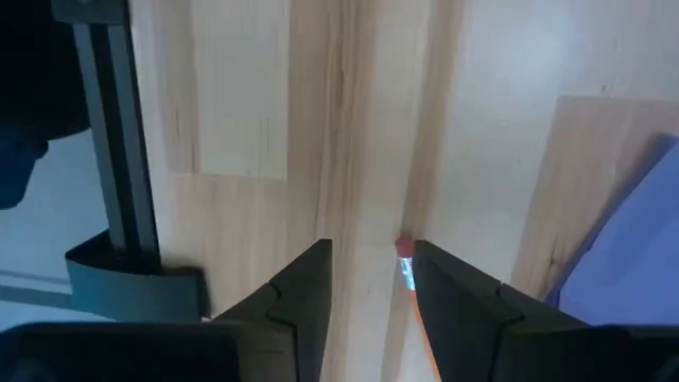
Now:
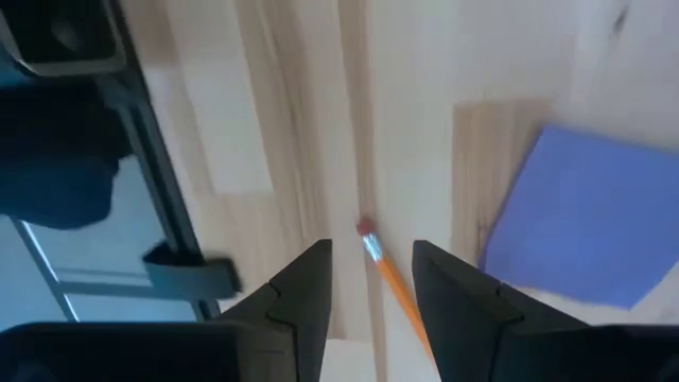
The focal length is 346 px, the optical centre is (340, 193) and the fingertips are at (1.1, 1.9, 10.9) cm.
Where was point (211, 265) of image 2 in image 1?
[172, 275]
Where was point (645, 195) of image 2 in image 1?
out of view
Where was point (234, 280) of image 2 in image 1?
[203, 299]
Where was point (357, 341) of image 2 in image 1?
out of view
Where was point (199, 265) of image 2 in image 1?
[154, 274]
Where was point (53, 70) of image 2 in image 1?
out of view
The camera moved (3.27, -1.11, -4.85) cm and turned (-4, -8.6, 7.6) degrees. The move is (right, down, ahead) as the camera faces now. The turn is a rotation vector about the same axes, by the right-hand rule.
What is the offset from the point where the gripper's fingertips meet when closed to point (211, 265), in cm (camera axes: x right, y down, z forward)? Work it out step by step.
Match in image 1: (172, 275)
Lens distortion: small
Corrected for the turn = (172, 275) rotated by (4, 8.6, -7.6) degrees = (244, 263)
Shift in x = 244 − 211 = 33 px
Pixels from centre = 244 − 340 = -96 px
Depth = (focal length × move right − pixels from centre × move ahead) ÷ shift = (346 × 3.27 − (-96) × (-4.85)) ÷ 33 = (1131.42 − 465.6) ÷ 33 = 665.82 ÷ 33 = 20.2 cm
Right of the camera = (x − centre x) × depth ÷ focal length = (211 − 340) × 20.2 ÷ 346 = -7.5 cm
Down from the camera = (y − centre y) × depth ÷ focal length = (265 − 193) × 20.2 ÷ 346 = 4.2 cm
From the fingertips = (right, down, depth) − fingertips = (-7.5, 4.2, 20.2) − (1.1, 1.9, 10.9) = (-8.6, 2.3, 9.3) cm
Between the fingers? no
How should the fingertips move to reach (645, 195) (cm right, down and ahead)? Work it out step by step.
Match in image 1: out of view, so can't triangulate
Depth by eye ≈ 14.0 cm
Right of the camera ≈ 12.5 cm
Down from the camera ≈ 0.1 cm
From the fingertips = (right, down, depth) − fingertips = (12.5, 0.1, 14.0) − (1.1, 1.9, 10.9) = (11.4, -1.8, 3.1) cm
Between the fingers? no
